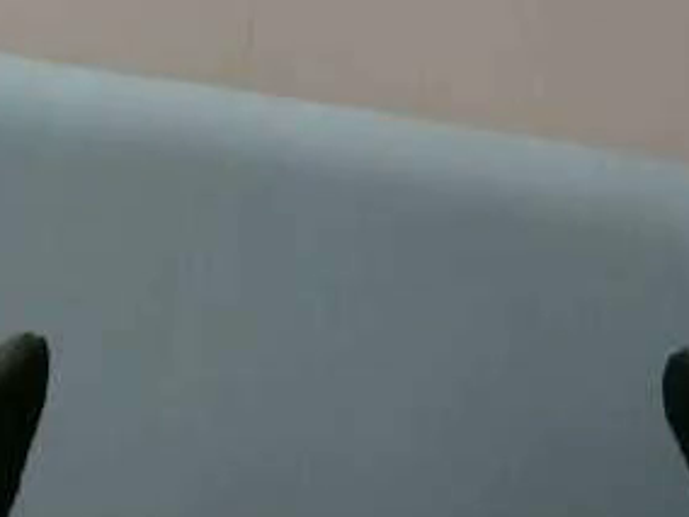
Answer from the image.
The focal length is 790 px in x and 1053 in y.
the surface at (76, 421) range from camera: 0.684 m.
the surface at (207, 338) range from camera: 0.698 m.
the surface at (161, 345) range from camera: 0.692 m.
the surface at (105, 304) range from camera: 0.683 m.
